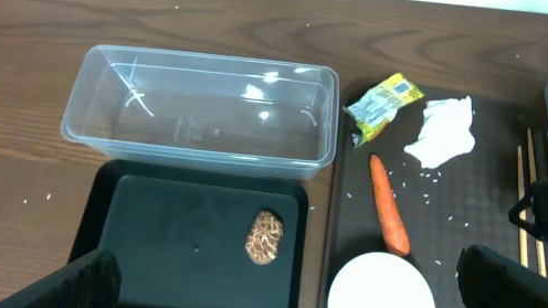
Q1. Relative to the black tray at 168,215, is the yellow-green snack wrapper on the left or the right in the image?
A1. Right.

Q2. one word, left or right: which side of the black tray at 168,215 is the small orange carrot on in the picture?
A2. Right.

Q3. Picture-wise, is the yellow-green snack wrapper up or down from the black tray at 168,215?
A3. Up.

